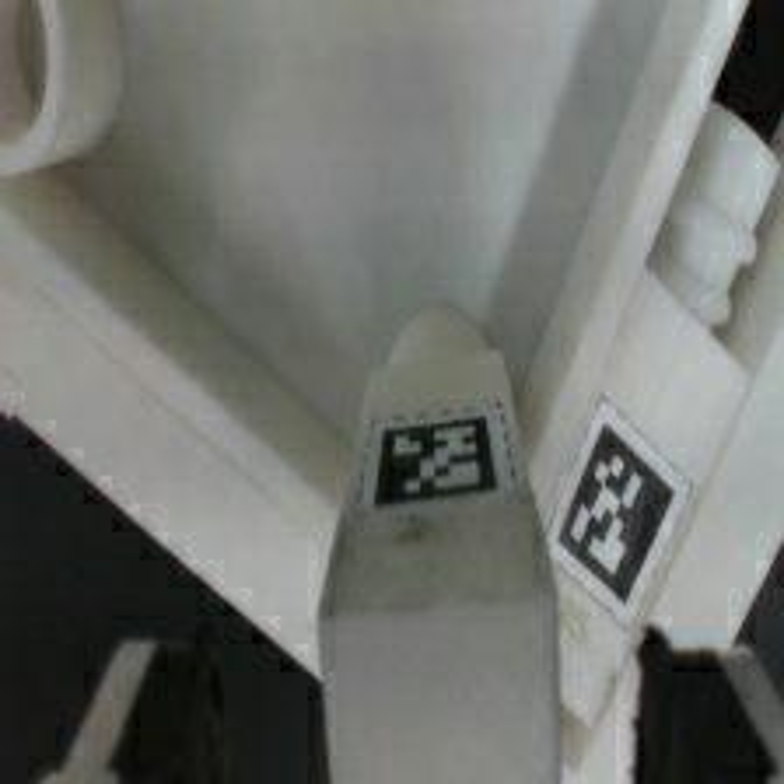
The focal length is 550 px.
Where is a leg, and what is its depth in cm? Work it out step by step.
Location: (439, 596)
Endpoints: (337, 547), (544, 547)
Apparent size = 544 - 337 = 207 px
Real size ≈ 2.9 cm
Distance = focal length * real size / apparent size = 550 * 2.9 / 207 = 7.7 cm
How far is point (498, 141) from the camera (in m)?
0.145
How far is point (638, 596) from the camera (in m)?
0.137
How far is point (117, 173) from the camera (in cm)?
15.1
